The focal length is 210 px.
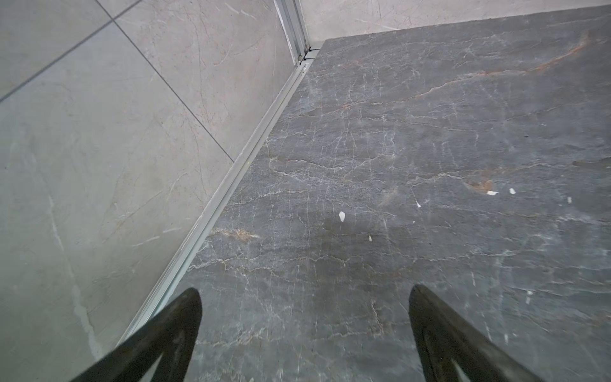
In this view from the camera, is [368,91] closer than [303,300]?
No

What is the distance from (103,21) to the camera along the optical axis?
8.35 inches

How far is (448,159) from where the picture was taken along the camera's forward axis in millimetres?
211

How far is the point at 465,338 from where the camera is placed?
2.47 inches

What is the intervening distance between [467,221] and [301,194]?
157mm

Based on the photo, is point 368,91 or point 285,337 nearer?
point 285,337

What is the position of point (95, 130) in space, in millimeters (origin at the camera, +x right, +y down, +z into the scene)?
(-217, -50, 221)

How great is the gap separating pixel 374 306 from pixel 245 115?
0.343m

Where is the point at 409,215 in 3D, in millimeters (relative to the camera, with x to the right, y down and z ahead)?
(95, 29, 195)

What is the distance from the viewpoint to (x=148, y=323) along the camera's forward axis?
0.230 feet

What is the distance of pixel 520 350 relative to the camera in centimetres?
13.2

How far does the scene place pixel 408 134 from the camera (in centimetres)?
24.3

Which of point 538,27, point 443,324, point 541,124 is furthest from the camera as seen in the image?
point 538,27

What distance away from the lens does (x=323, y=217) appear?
22.2 cm

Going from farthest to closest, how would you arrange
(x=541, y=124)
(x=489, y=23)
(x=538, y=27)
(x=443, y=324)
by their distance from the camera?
(x=489, y=23) > (x=538, y=27) > (x=541, y=124) > (x=443, y=324)

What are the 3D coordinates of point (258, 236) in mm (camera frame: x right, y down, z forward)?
(-51, 55, 234)

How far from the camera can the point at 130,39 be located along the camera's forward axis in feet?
0.764

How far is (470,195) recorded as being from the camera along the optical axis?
188 millimetres

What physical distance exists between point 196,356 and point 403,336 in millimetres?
175

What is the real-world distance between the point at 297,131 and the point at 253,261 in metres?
0.172

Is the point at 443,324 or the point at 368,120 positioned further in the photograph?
the point at 368,120

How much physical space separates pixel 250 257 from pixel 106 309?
19.4cm

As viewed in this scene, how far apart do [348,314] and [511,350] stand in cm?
10.1
